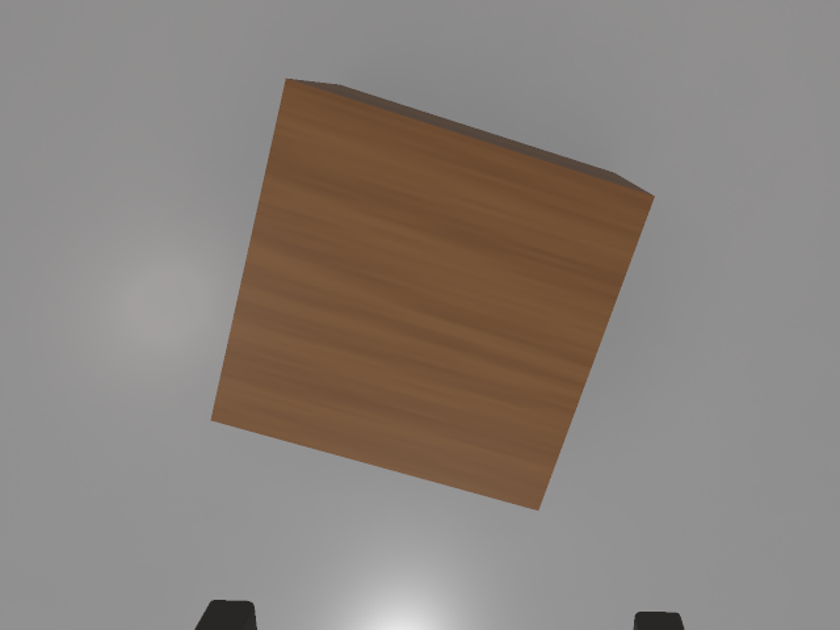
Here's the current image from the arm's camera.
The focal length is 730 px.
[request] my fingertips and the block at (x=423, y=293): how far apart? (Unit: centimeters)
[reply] approximately 5.6 cm
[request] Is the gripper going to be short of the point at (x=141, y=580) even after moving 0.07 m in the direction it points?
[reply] no
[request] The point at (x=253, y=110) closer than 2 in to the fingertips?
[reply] no
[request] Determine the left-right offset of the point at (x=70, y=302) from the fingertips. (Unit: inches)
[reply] 3.6 in to the left
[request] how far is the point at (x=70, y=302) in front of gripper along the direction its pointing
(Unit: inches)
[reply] approximately 2.4 in
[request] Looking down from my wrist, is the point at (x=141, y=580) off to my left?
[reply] yes
